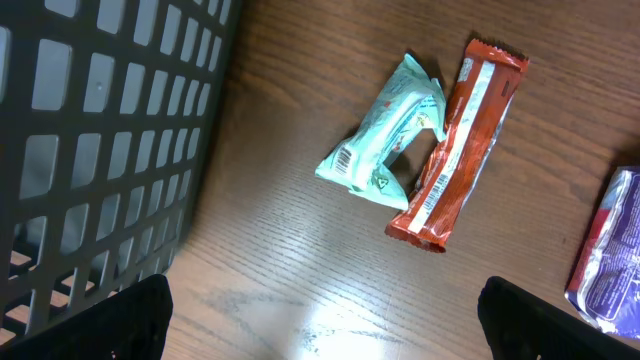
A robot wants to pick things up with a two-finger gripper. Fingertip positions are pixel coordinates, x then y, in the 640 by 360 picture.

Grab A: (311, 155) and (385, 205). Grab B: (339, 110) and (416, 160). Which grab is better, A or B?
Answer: B

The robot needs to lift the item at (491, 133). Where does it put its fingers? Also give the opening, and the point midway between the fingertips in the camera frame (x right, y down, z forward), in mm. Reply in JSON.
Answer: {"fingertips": [[359, 101], [404, 152]], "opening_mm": 56, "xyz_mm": [49, -44, 269]}

